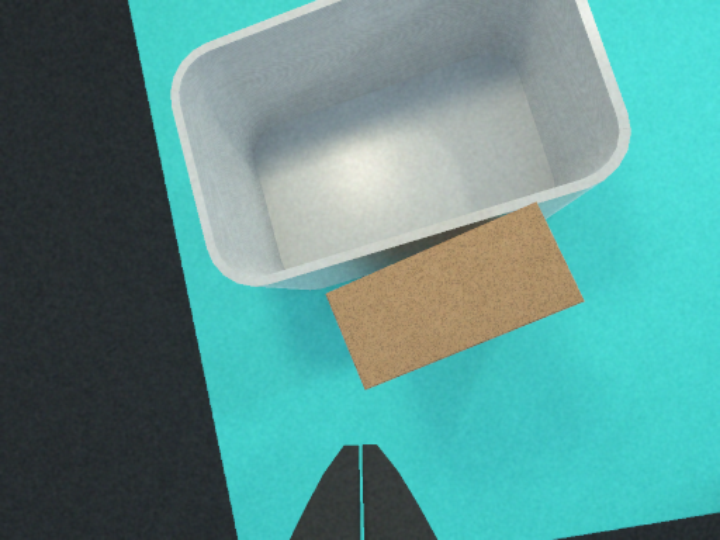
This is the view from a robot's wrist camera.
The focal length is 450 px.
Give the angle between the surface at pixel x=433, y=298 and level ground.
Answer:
0 degrees
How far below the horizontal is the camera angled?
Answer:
81 degrees
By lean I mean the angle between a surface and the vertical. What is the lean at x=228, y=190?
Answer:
0 degrees
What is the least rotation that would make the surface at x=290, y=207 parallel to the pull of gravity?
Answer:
90 degrees
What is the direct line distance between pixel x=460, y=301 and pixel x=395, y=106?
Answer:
11.5 in
